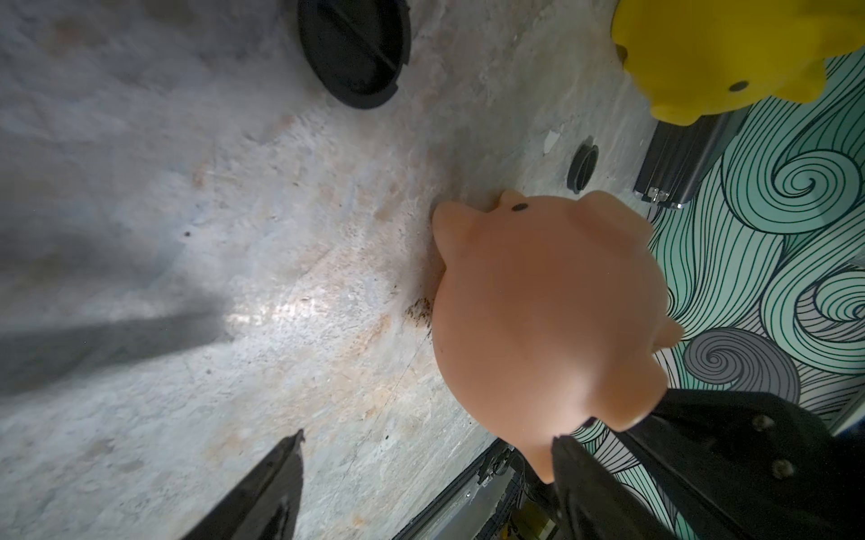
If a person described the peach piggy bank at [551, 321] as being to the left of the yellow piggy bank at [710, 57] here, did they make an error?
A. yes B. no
B
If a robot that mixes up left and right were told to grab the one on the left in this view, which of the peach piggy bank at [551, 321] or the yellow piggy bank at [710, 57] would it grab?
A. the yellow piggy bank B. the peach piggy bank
A
